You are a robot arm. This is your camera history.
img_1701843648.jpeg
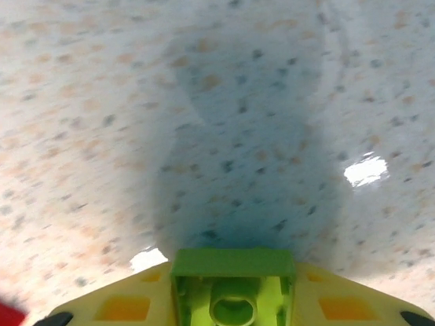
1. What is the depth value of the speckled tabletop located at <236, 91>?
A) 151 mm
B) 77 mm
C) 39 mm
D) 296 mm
B
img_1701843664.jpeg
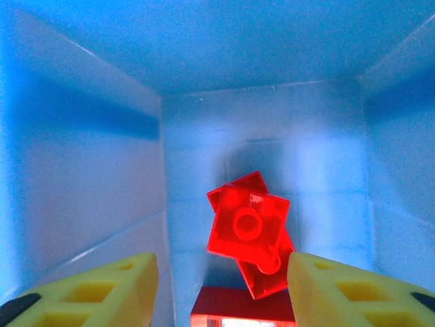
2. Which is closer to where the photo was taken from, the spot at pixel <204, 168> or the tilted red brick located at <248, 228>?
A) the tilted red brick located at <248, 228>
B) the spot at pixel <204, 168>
A
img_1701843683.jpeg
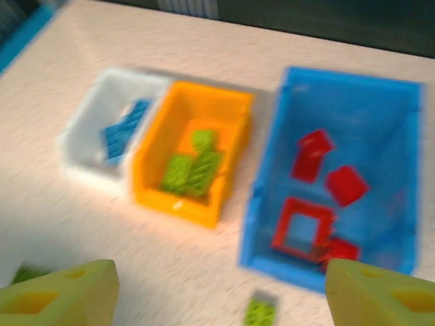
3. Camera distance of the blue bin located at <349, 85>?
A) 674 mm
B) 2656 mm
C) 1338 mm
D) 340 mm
D
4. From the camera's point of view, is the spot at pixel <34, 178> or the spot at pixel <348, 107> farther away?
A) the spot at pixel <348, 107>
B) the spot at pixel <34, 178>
B
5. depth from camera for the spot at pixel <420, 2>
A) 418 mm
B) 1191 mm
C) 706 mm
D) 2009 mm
A
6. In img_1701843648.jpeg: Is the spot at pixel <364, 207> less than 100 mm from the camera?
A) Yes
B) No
A
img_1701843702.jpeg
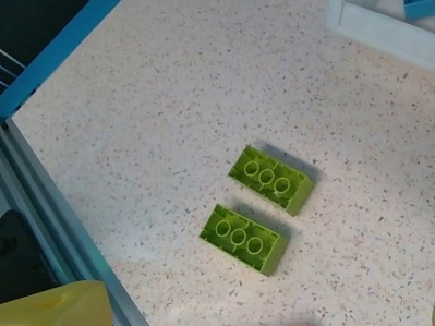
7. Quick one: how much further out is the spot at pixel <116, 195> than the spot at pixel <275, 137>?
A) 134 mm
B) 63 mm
B
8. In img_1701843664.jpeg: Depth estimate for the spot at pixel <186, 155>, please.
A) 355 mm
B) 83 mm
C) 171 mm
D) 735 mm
C
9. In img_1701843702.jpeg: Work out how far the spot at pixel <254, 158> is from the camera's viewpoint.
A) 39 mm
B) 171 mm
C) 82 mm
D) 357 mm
D
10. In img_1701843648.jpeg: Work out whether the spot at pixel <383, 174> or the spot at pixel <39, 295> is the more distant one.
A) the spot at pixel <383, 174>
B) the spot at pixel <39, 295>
B
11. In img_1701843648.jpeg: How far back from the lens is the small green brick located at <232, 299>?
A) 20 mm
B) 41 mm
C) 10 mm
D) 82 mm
D
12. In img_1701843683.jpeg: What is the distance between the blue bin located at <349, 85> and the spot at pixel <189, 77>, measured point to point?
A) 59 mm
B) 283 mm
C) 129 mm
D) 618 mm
B
